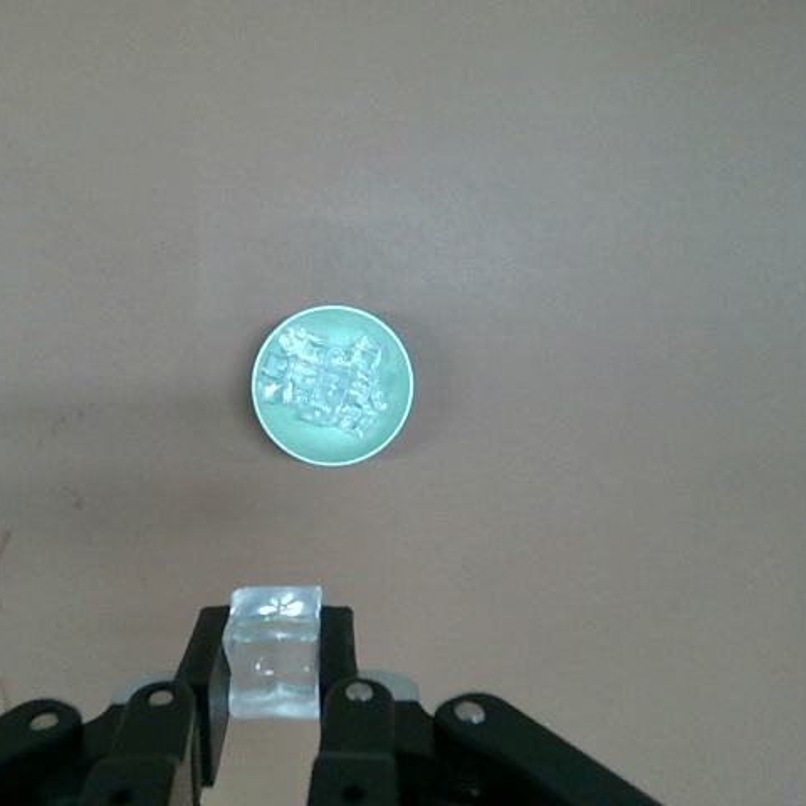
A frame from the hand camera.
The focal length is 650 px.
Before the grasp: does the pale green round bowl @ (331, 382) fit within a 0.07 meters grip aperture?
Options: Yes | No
No
